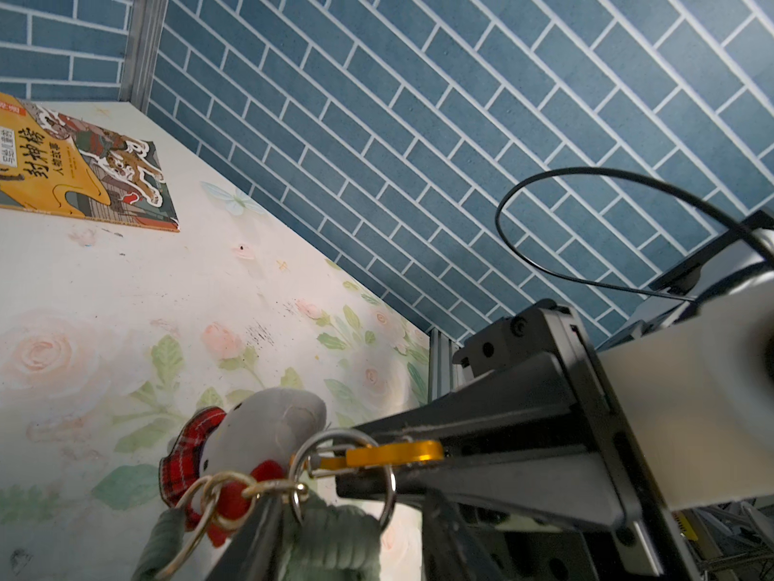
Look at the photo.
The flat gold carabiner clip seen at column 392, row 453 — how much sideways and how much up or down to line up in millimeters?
right by 12mm, then up by 7mm
